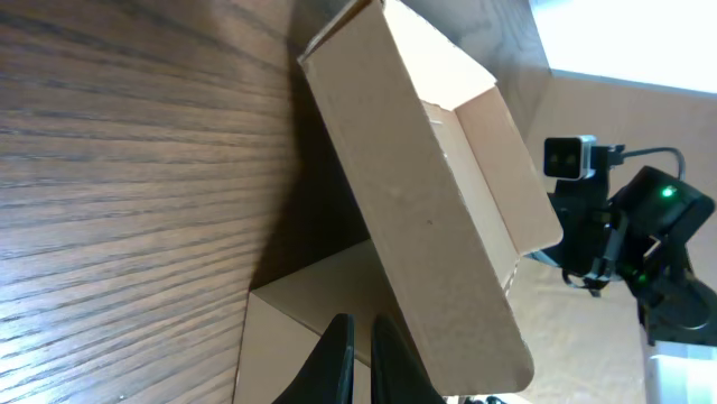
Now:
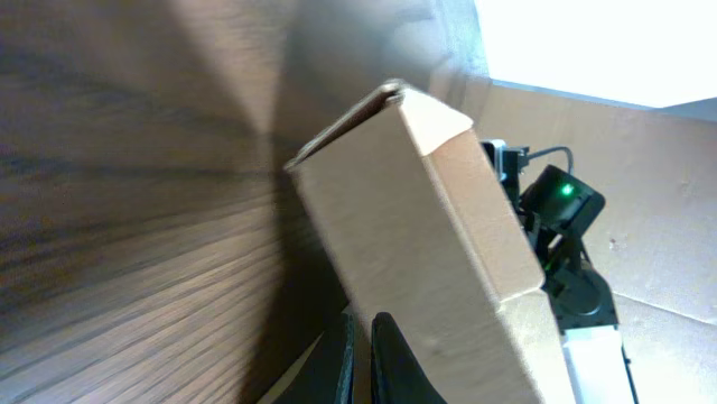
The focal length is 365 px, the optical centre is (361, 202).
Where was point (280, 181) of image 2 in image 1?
[296, 82]
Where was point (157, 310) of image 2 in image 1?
[193, 144]
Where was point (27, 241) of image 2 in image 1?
[115, 49]
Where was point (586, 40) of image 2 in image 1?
[655, 19]
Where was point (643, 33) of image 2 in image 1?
out of view
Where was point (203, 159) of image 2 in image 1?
[230, 38]
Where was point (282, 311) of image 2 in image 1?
[299, 206]
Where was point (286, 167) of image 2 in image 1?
[301, 73]
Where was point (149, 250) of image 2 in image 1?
[189, 93]
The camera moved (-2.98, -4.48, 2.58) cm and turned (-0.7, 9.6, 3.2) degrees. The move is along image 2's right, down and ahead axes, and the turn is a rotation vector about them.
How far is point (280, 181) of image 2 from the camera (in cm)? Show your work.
Same point in image 1: (296, 82)
Lens distortion: small
With the camera's turn undone = (296, 82) rotated by (0.7, -9.6, -3.2) degrees = (223, 77)
Shift in y = 77 - 181 = -104 px
Pixels from centre = 77 - 202 = -125 px
Depth = (focal length * move down - pixels from centre * move ahead) / shift = (365 * (-4.48) - (-125) * 2.58) / (-104) = (-1635.2 - (-322.5)) / (-104) = -1312.7 / (-104) = 12.6 cm
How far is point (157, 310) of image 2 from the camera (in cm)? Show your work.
Same point in image 1: (193, 144)
Lens distortion: small
With the camera's turn undone = (193, 144) rotated by (0.7, -9.6, -3.2) degrees = (108, 146)
Shift in y = 146 - 310 = -164 px
Pixels from centre = 146 - 202 = -56 px
Depth = (focal length * move down - pixels from centre * move ahead) / shift = (365 * (-4.48) - (-56) * 2.58) / (-164) = (-1635.2 - (-144.48)) / (-164) = -1490.72 / (-164) = 9.1 cm
